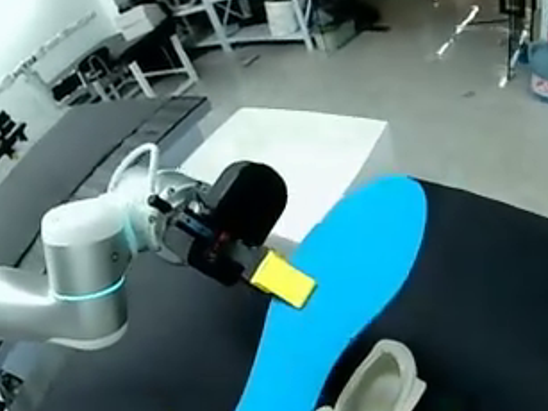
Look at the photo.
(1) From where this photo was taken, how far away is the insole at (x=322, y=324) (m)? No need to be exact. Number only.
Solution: 0.23
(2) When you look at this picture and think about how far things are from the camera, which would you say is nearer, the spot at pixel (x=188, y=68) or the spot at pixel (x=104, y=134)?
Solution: spot at pixel (x=104, y=134)
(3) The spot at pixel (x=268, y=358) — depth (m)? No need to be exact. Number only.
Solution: 0.24
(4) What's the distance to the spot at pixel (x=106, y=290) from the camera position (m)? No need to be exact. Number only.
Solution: 0.40
